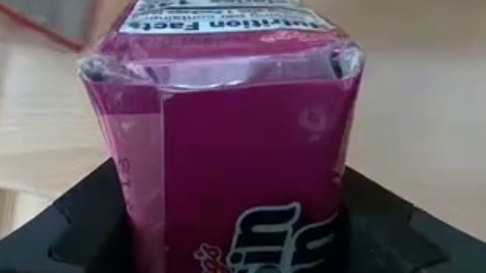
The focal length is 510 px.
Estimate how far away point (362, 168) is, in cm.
24.1
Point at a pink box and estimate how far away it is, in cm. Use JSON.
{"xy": [224, 152], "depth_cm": 6.9}
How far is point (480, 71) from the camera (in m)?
0.23
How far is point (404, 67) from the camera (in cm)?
24.5
